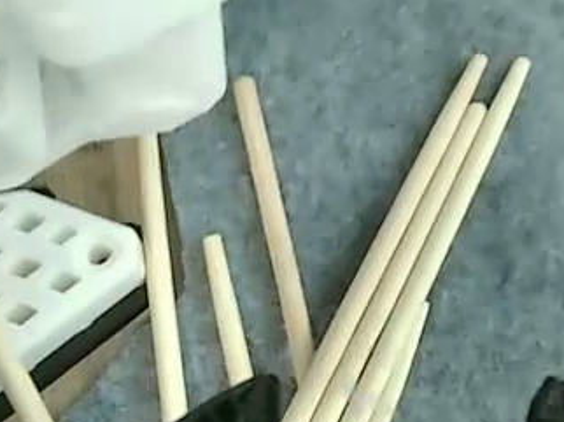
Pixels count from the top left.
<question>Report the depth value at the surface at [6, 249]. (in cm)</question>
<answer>Roughly 17.5 cm.</answer>
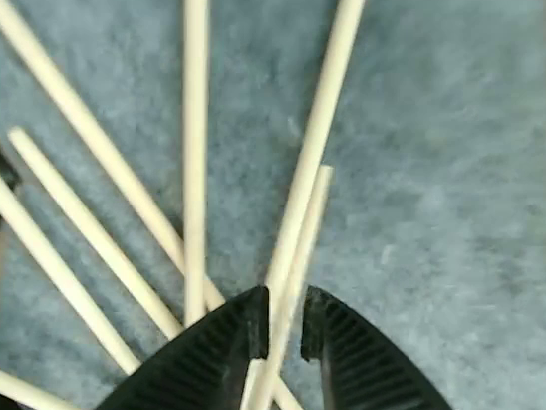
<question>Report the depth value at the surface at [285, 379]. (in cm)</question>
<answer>Roughly 14.9 cm.</answer>
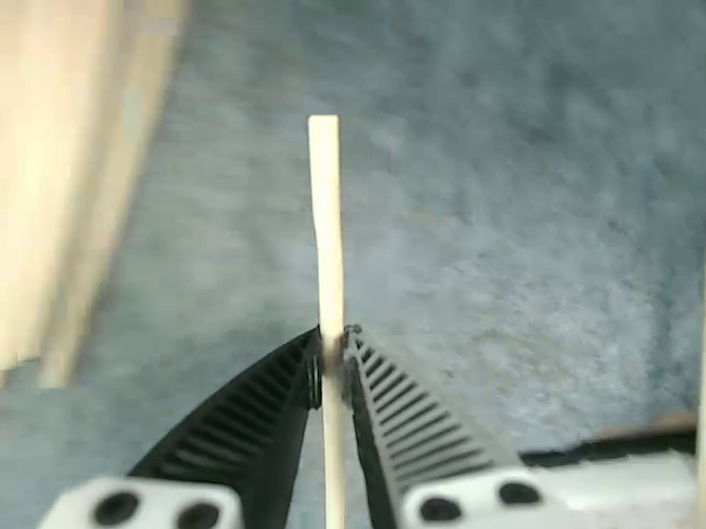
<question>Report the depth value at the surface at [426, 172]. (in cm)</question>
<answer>Roughly 14.1 cm.</answer>
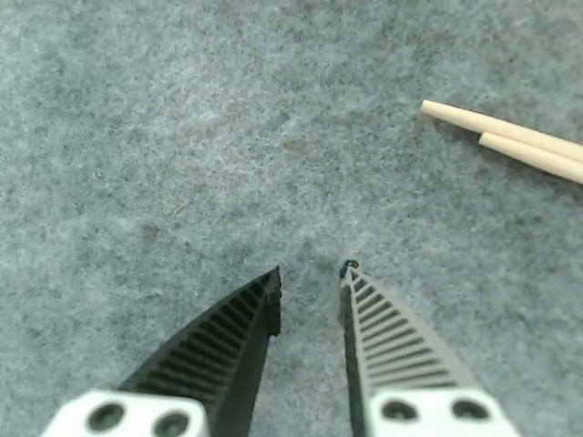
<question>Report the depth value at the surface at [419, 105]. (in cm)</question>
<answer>Roughly 13.0 cm.</answer>
